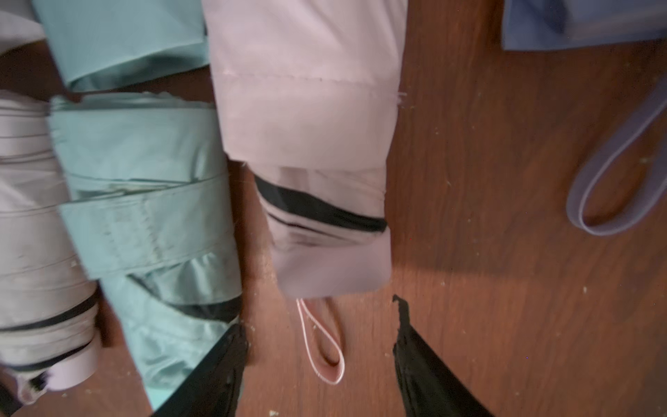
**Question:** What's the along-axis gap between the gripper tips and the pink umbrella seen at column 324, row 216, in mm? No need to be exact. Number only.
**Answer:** 11

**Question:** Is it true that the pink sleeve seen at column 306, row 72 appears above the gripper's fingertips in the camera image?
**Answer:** yes

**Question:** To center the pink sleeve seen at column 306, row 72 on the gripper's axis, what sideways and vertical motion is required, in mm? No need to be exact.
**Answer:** 6 to the left, then 90 up

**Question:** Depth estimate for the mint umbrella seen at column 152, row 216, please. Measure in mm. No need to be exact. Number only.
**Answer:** 92

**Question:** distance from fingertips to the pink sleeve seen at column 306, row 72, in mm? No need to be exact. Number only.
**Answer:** 91

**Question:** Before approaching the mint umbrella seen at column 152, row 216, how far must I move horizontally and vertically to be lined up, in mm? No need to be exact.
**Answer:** 69 to the left, then 43 up

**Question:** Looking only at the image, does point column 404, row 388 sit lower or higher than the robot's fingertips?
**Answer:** lower

